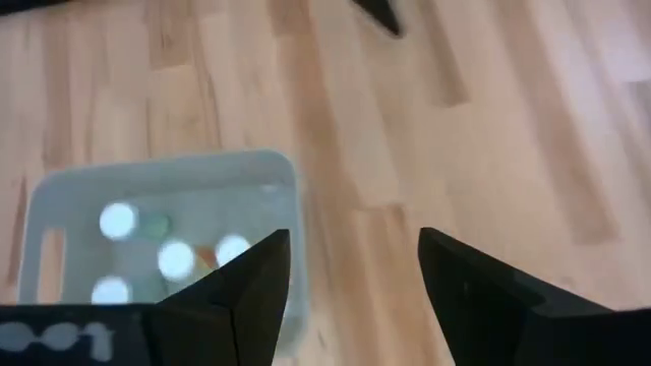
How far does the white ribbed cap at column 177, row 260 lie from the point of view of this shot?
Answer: 24.0 centimetres
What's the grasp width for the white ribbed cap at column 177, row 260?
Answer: 2.7 centimetres
